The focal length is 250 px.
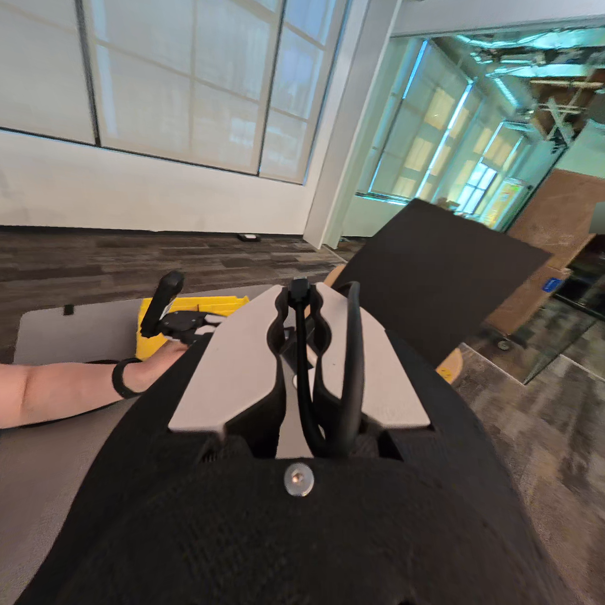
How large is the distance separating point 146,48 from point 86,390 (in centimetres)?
286.7

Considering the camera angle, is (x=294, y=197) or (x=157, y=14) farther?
(x=294, y=197)

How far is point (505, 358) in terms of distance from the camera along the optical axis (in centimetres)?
257.5

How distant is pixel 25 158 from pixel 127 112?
848 millimetres

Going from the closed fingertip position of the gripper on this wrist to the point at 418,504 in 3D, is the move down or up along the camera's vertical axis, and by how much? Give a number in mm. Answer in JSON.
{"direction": "down", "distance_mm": 44}

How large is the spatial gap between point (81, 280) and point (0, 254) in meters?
0.632

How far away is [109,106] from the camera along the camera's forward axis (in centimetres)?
210.9

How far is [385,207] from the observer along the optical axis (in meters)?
4.769

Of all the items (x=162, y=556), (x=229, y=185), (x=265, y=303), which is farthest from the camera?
(x=229, y=185)

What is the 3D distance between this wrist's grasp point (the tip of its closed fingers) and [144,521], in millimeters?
113

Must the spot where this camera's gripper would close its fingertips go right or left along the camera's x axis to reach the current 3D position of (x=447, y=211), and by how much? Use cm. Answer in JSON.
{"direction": "right", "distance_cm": 31.2}

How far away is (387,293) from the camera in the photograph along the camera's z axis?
53.8 centimetres

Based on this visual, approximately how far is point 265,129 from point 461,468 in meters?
3.505

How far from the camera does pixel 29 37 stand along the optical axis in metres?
1.718

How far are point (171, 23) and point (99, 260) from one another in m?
2.006

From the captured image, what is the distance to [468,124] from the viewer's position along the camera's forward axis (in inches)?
190.70

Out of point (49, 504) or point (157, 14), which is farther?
point (157, 14)

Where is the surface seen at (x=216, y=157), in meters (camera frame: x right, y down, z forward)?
(-0.940, -1.585, 2.767)

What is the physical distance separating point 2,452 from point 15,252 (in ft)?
7.760

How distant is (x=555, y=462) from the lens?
1.644m

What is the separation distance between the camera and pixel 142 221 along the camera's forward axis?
2638 millimetres

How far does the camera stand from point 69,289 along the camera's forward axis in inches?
69.52

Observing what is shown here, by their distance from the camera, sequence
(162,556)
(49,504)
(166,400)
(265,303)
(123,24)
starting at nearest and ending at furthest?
(162,556)
(166,400)
(265,303)
(49,504)
(123,24)

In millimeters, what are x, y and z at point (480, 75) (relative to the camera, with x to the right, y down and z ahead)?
(2901, -3691, 4133)

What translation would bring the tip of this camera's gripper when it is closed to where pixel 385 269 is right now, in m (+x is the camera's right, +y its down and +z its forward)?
(0.183, -0.066, 0.411)

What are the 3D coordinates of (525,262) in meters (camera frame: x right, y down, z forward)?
(0.387, -0.069, 0.440)

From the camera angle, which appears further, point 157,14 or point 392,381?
point 157,14
